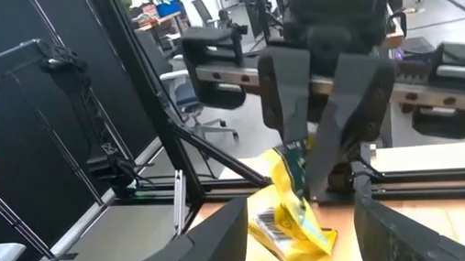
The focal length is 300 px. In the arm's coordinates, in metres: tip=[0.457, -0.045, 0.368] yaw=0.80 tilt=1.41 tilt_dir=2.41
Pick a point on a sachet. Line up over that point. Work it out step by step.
Sachet: pixel (292, 215)
Spot straight below the gripper: (303, 249)
Gap right in the picture ≈ -0.002 m
Gap up in the picture ≈ 0.005 m
Picture right, in the arm's axes = (cos(yaw), sin(yaw)) = (cos(0.80), sin(0.80)) = (0.697, 0.717)
Picture up, in the arm's axes = (-sin(yaw), cos(yaw)) = (-0.717, 0.697)
Move = gap right × picture right + gap up × picture up = -0.002 × (0.697, 0.717) + 0.005 × (-0.717, 0.697) = (-0.005, 0.002) m
Target = tip + move = (0.457, -0.045) + (-0.005, 0.002) = (0.452, -0.043) m
Length of the move = √((-0.005)² + 0.002²) = 0.005 m
Lined up before the move (within 0.02 m)? 0.005 < 0.02, so yes
